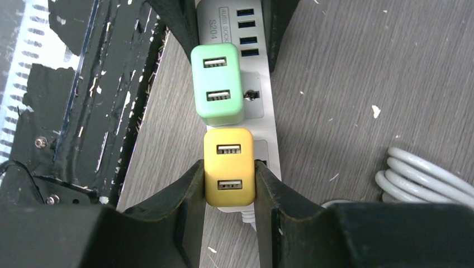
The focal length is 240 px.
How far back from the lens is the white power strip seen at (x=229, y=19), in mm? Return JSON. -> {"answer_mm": 173}
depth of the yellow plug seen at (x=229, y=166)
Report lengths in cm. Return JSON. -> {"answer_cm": 12.4}
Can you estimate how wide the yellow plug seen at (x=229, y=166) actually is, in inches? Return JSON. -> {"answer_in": 1.0}
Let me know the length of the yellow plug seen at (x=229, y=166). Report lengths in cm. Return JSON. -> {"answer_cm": 4.0}
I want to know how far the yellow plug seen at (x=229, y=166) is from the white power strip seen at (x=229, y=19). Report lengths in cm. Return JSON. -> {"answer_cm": 11.1}
